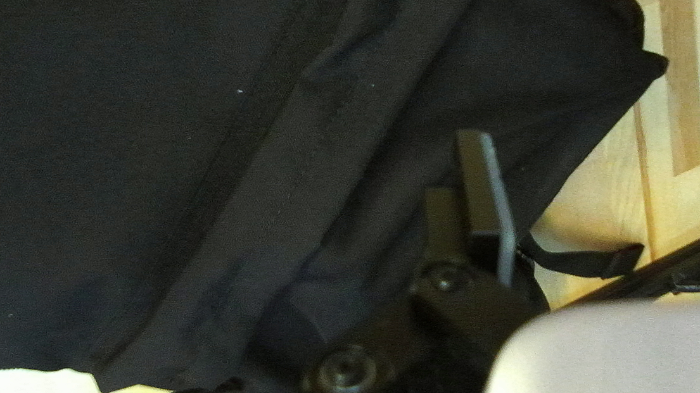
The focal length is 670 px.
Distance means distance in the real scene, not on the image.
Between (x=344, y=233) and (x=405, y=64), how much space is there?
83mm

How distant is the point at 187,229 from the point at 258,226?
0.103 feet

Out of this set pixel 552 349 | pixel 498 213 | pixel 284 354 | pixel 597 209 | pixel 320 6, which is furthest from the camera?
pixel 597 209

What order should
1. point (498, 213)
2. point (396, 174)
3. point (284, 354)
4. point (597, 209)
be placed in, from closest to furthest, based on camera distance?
point (498, 213) → point (396, 174) → point (284, 354) → point (597, 209)

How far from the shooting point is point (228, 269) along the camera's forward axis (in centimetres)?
30.8

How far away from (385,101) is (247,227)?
8.3 centimetres

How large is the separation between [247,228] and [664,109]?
0.32 meters

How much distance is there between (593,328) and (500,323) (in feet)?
0.06

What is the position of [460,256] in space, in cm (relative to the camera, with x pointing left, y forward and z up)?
(-2.0, 12.1, -1.1)

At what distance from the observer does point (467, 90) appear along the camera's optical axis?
0.30m

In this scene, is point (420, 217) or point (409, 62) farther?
point (420, 217)

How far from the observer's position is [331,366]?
10.5 cm

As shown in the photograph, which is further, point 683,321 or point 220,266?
point 220,266

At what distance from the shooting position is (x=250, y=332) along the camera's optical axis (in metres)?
0.32

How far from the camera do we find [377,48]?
10.87 inches

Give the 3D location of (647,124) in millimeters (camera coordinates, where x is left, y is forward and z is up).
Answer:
(-215, 462, 52)

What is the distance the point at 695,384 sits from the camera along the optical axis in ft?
0.25

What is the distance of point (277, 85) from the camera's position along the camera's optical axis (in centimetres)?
27.8

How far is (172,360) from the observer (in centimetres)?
33.2

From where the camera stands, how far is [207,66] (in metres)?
0.27

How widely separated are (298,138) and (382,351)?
7.41 inches

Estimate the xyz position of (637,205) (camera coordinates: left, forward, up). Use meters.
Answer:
(-0.221, 0.496, -0.007)

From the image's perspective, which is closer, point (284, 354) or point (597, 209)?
point (284, 354)
